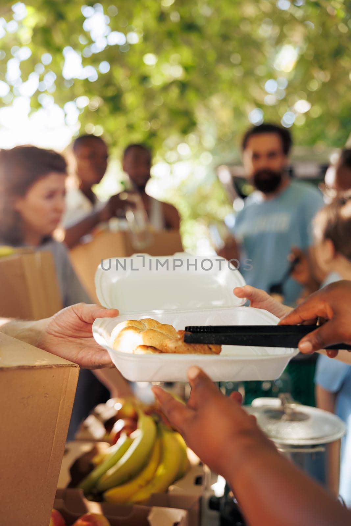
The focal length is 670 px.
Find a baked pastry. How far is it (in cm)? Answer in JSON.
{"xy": [156, 339], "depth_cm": 74.0}
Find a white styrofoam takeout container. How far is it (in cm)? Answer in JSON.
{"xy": [182, 311], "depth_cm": 85.3}
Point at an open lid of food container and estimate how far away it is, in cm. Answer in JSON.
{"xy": [166, 283], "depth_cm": 92.4}
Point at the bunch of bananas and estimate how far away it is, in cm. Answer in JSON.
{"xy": [138, 464], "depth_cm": 101.7}
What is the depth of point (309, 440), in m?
0.96
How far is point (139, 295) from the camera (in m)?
0.90
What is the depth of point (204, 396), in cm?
66.4
